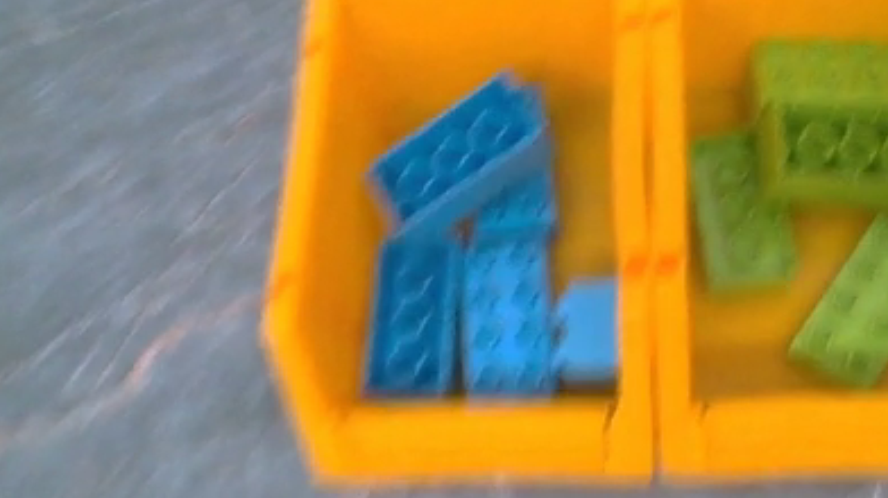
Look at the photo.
Between the blue brick @ x=420, y=275 and the lime brick @ x=857, y=327, what's the distance?
=> The segment joining the blue brick @ x=420, y=275 and the lime brick @ x=857, y=327 has a length of 16.3 centimeters.
What is the maximum extent of the blue lego @ x=490, y=143?
=> Lengthwise, the blue lego @ x=490, y=143 comes in at around 6.5 centimeters.
Measured side to side, is the blue lego @ x=490, y=143 larger than 2 centimeters?
=> yes
